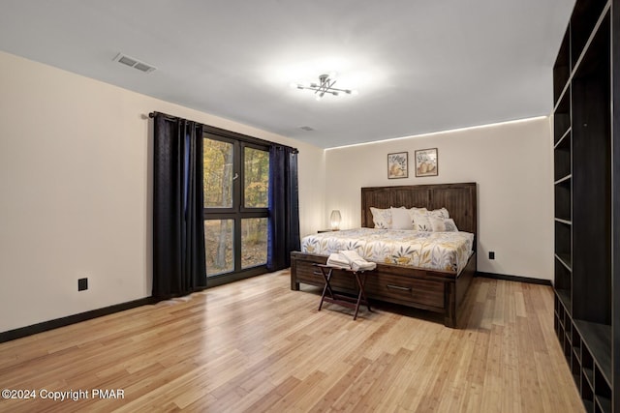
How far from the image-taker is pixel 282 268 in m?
4.78

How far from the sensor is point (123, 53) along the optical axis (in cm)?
229

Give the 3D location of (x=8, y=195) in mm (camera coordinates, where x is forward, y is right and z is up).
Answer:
(2301, -2470, 87)

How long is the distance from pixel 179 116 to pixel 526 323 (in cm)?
434

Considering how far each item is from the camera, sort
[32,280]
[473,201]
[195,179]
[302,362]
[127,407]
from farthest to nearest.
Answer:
1. [473,201]
2. [195,179]
3. [32,280]
4. [302,362]
5. [127,407]

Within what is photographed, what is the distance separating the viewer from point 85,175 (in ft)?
8.93

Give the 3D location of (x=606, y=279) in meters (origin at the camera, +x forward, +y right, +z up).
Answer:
(1.64, 1.73, -0.42)

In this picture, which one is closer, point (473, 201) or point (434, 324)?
point (434, 324)

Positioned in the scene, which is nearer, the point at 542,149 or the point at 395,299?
the point at 395,299

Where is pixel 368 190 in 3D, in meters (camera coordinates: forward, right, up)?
(5.37, 1.12, 0.31)

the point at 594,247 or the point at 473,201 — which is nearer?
the point at 594,247

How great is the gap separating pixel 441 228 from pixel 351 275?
1.81m

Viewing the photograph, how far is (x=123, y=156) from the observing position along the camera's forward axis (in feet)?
9.82

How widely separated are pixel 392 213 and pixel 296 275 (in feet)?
6.65

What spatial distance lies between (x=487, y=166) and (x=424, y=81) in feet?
7.44

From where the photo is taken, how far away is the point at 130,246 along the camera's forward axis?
120 inches

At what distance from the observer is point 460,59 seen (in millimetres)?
2359

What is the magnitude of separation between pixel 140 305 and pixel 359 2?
3.47 metres

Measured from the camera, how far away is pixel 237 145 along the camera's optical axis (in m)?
4.23

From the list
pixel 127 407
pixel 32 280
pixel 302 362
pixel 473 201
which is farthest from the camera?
pixel 473 201

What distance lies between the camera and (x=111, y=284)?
289cm

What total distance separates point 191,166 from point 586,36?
363 centimetres

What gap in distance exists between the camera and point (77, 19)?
6.14ft
